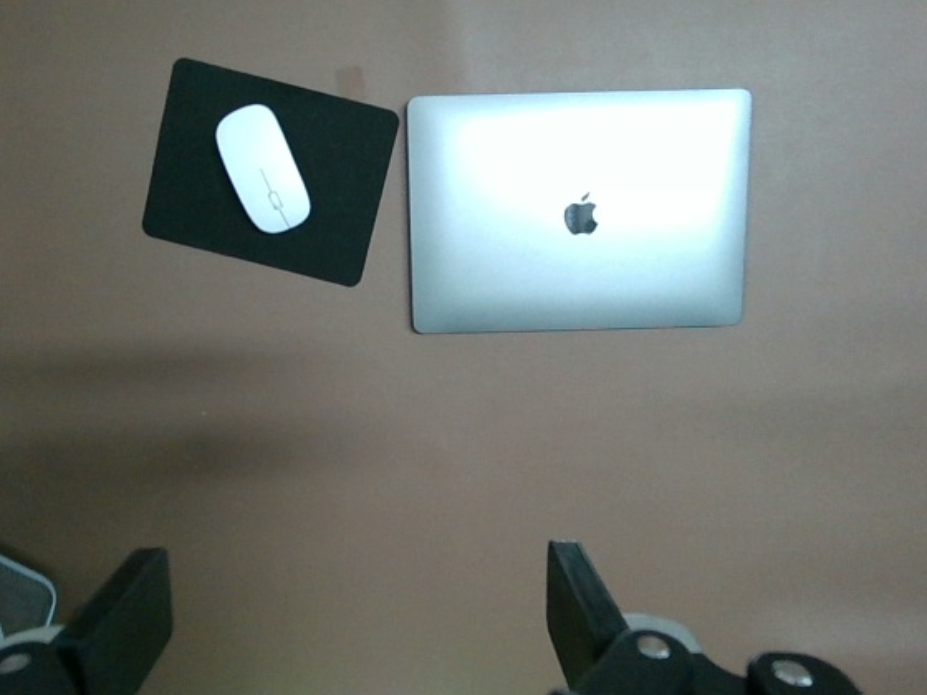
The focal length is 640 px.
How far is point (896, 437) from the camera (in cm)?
60.8
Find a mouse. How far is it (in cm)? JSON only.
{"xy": [252, 143], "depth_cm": 55.2}
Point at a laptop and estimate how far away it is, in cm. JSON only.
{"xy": [568, 210], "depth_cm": 57.4}
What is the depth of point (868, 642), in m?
0.638
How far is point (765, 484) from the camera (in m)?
0.615
